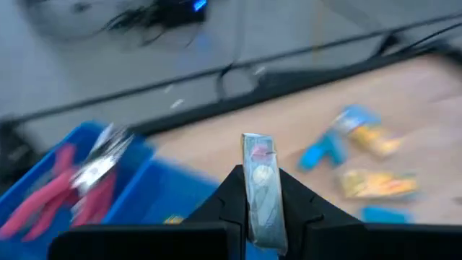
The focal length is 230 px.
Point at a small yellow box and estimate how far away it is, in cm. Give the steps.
Location: (379, 184)
Edge pixels: (341, 183), (416, 183)
Size in the image = 416 − 341 = 75 px
Real size ≈ 11.1 cm
Depth = focal length × real size ÷ size in the image = 230 × 11.1 ÷ 75 = 34.0 cm
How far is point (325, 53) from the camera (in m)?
2.116
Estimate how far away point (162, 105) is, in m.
1.596
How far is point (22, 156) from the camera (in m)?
0.315
